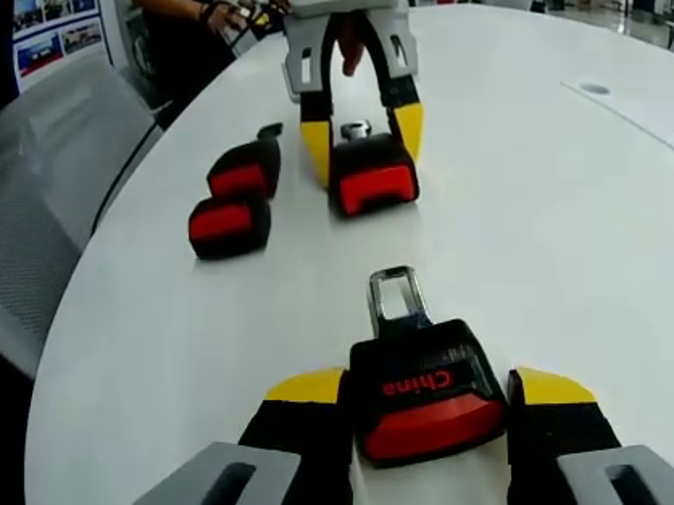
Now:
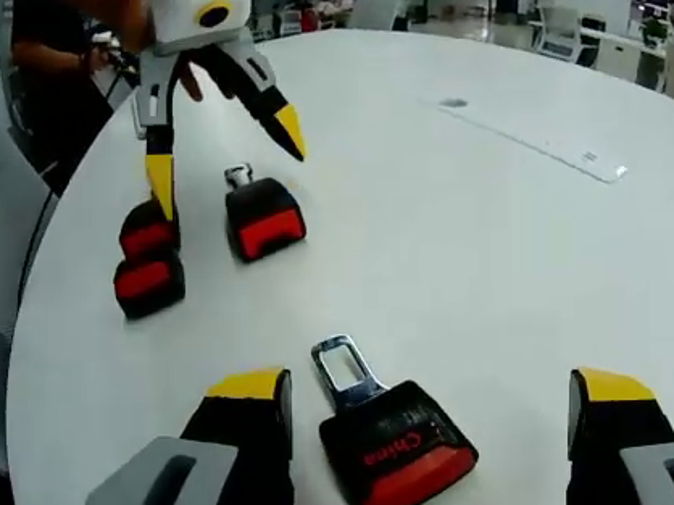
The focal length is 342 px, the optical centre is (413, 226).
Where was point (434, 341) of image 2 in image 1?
[539, 353]
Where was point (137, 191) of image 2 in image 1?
[242, 133]
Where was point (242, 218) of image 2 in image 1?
[345, 169]
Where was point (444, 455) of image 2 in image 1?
moved
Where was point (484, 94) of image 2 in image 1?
[626, 85]
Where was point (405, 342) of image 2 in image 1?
[505, 347]
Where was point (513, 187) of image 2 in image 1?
[652, 188]
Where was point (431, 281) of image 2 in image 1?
[550, 279]
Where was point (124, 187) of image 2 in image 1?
[229, 128]
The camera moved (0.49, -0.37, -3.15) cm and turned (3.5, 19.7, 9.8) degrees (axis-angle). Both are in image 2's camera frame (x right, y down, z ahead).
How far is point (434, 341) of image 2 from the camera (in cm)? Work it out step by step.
In image 1: (539, 353)
Lens distortion: too large to triangulate
Depth by eye ≈ 17.3 cm
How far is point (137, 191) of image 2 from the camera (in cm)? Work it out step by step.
In image 1: (242, 133)
Lens distortion: too large to triangulate
Depth by eye ≈ 30.6 cm
